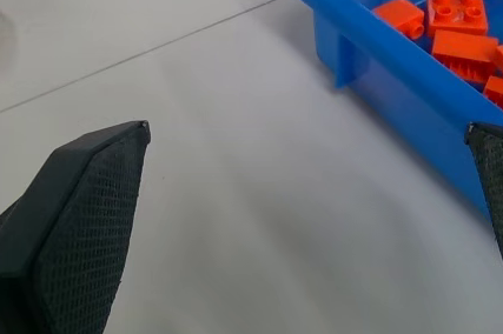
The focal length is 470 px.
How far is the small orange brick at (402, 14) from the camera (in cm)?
25.1
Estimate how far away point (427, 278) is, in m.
0.17
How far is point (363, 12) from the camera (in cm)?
18.1
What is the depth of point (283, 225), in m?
0.19
